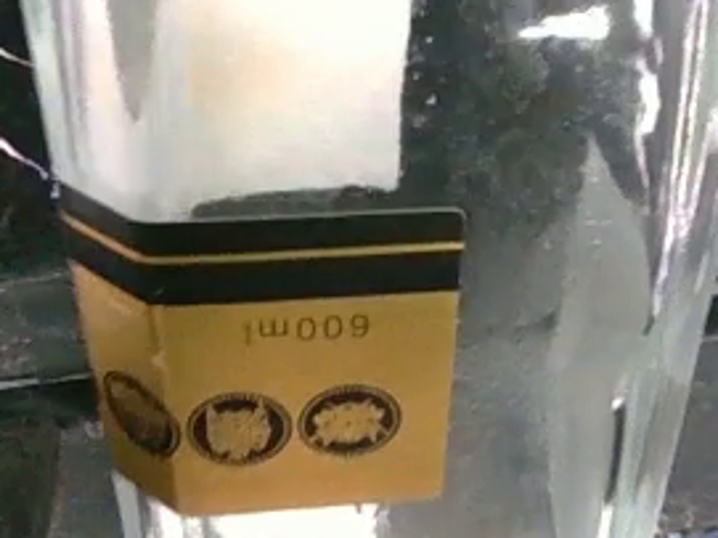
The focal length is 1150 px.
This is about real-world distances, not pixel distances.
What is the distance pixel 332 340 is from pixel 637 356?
0.031 metres

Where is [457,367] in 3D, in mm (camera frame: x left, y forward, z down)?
(-9, 108, 9)

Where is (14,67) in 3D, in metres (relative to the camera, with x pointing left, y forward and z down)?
(0.045, 0.153, -0.026)

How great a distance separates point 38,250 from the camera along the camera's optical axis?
17.4 cm

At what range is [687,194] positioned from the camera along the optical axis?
0.105 m

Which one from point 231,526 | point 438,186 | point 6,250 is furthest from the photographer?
point 6,250

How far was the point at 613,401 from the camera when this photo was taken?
0.115 m

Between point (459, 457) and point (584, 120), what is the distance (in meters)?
0.038

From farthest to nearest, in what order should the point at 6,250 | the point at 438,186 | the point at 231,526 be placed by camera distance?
the point at 6,250 → the point at 231,526 → the point at 438,186

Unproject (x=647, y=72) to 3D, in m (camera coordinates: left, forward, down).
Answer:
(-0.024, 0.096, -0.016)

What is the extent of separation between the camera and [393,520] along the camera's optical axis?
0.120 metres

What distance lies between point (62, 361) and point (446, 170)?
0.121 meters

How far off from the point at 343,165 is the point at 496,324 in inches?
0.89

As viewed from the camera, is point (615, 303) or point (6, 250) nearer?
point (615, 303)

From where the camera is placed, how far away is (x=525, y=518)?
0.404 ft

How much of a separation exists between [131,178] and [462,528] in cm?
5.4

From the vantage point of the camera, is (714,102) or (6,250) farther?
(6,250)

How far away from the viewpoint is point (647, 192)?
102 millimetres

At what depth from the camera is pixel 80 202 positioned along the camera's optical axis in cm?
10.0

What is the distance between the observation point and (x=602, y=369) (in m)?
0.112

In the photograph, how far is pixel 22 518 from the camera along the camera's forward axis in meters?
0.140
